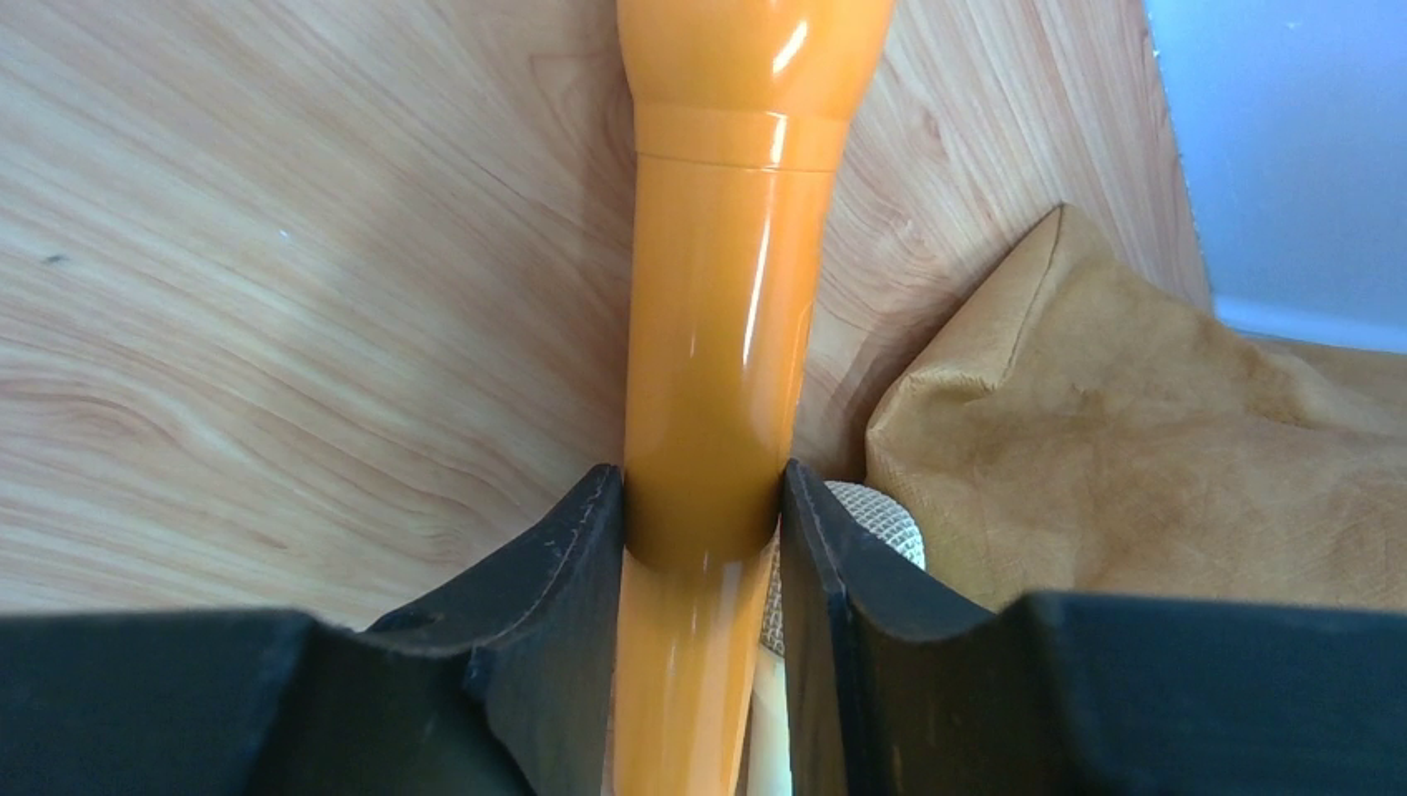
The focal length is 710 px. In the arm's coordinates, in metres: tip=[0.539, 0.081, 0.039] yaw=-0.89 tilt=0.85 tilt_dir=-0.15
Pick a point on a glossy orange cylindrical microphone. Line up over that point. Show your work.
Glossy orange cylindrical microphone: pixel (732, 249)
Where the gripper would land: (629, 458)
Error right in the image ~ -0.005 m, ignoring height (the point only appears right of the landing spot because of the viewpoint)
Error up in the image ~ 0.051 m
Image right, in the arm's axes = (cos(yaw), sin(yaw)) = (cos(-0.89), sin(-0.89)) = (0.629, -0.777)
Image up, in the arm's axes = (-sin(yaw), cos(yaw)) = (0.777, 0.629)
Move = error right * image right + error up * image up = -0.005 * (0.629, -0.777) + 0.051 * (0.777, 0.629) = (0.036, 0.036) m
Target = tip + move = (0.539, 0.081) + (0.036, 0.036) = (0.575, 0.117) m
Length of the move = sqrt(0.036**2 + 0.036**2) = 0.051 m
Lined up already (within 0.02 m)? 0.051 >= 0.02, so no
